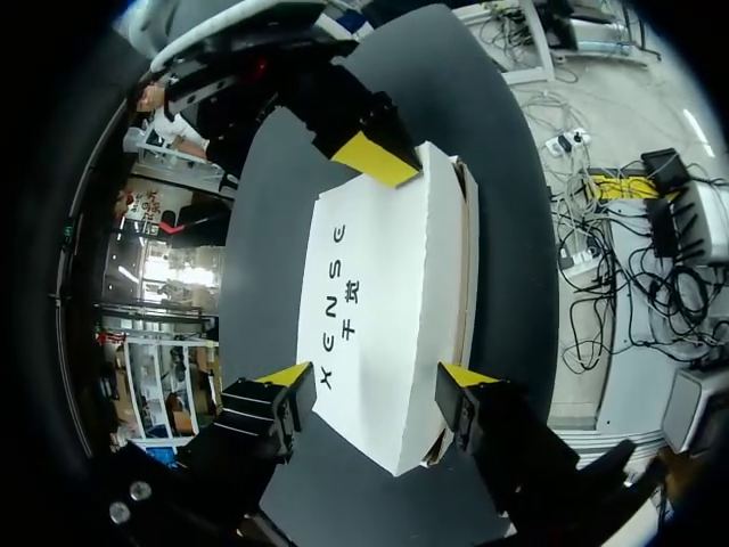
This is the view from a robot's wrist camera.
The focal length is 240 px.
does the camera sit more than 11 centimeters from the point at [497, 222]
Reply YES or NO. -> YES
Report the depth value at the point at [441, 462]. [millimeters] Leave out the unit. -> 155
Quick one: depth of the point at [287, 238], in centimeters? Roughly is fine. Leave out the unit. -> 34
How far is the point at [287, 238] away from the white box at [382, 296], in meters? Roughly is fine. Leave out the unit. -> 0.26
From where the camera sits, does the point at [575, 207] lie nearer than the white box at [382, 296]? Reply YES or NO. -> NO
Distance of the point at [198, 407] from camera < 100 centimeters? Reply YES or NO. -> NO
